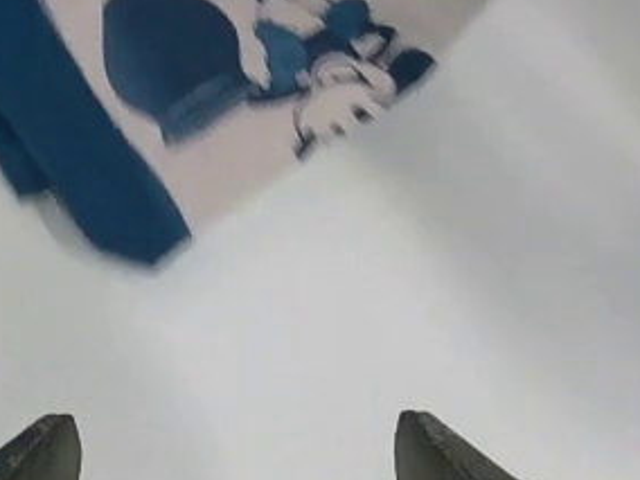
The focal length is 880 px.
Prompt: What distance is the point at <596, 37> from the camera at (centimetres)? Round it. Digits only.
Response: 48

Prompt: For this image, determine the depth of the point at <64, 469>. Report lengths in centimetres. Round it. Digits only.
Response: 13

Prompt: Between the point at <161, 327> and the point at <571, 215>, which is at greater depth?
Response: point at <571, 215>

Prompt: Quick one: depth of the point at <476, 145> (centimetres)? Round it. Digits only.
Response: 44

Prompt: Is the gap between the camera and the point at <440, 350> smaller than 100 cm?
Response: yes

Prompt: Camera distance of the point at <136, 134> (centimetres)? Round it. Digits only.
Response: 38

